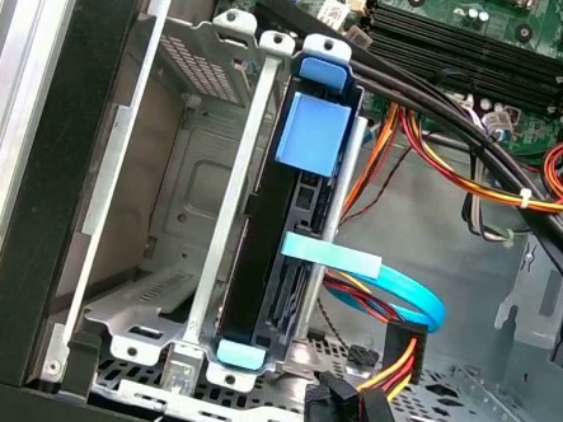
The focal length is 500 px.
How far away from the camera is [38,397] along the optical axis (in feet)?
0.553

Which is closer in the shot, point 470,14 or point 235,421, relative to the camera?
point 235,421

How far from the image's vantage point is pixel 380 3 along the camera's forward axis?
314 millimetres

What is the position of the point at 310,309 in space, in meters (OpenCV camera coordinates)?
(0.012, 0.038, 0.197)

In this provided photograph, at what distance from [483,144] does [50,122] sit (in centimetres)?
20.5

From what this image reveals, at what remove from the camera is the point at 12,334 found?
16.8 centimetres

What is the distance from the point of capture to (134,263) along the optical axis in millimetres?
313

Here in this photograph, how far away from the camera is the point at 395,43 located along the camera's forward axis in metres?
0.316

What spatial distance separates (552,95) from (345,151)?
0.202 m

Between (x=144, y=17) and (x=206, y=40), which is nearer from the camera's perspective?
(x=144, y=17)

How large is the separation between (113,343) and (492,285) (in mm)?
259

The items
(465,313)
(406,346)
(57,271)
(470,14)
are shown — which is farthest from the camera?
(465,313)

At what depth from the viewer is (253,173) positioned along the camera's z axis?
0.194 m

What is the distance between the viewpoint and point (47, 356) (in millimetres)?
175

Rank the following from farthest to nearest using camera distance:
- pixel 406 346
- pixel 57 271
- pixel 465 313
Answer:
pixel 465 313, pixel 406 346, pixel 57 271

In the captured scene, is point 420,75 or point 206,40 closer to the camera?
point 206,40

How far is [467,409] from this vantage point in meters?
0.267

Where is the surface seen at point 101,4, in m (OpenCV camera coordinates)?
(-0.058, -0.067, 0.165)

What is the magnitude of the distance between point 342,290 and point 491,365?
0.176 meters

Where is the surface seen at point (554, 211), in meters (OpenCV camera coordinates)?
(0.135, 0.000, 0.239)

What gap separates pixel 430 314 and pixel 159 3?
14.8cm

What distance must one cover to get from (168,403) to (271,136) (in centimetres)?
10.0

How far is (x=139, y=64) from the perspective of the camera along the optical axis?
17.5cm
